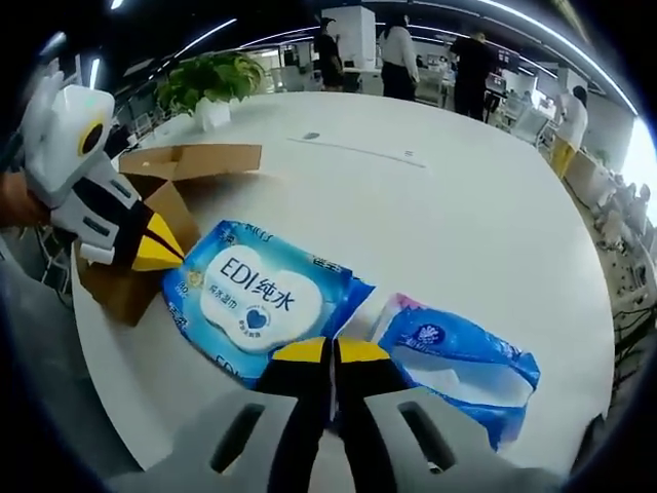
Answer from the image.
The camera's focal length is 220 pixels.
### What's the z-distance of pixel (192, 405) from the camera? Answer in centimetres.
11.5 cm

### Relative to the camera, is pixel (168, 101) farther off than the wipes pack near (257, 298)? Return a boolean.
True

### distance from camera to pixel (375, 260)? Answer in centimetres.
20.7 cm

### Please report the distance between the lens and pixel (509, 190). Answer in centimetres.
28.6 cm

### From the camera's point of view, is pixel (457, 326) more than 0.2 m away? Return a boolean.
False

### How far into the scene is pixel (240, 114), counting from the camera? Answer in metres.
0.693 m

